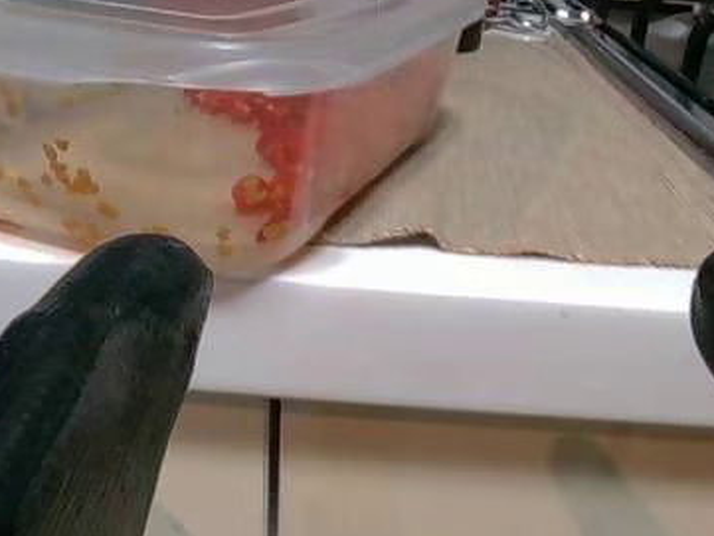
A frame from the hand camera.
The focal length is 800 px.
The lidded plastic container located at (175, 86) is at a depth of 6 inches.
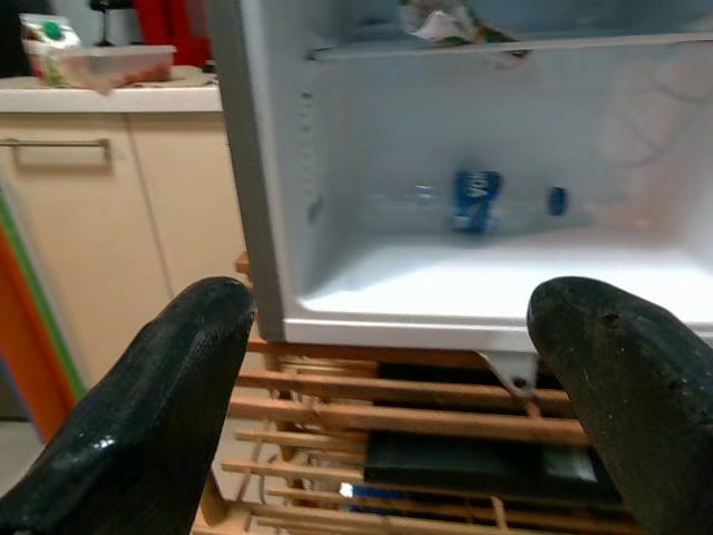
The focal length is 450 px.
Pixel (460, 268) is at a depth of 17 inches.
